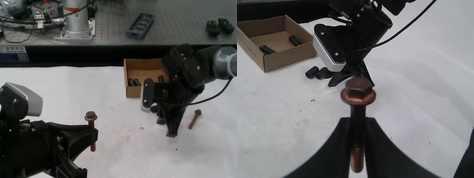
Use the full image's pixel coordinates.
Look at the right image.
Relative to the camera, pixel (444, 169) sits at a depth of 35.1 cm.
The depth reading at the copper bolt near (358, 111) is 10.4 cm.
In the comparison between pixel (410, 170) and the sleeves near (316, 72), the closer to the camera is pixel (410, 170).
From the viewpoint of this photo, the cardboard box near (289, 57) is 44.4 cm away.
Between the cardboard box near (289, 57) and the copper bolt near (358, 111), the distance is 38.4 cm.
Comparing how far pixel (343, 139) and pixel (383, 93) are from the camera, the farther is pixel (383, 93).
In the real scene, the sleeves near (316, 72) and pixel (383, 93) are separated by 17.4 cm, point to point.
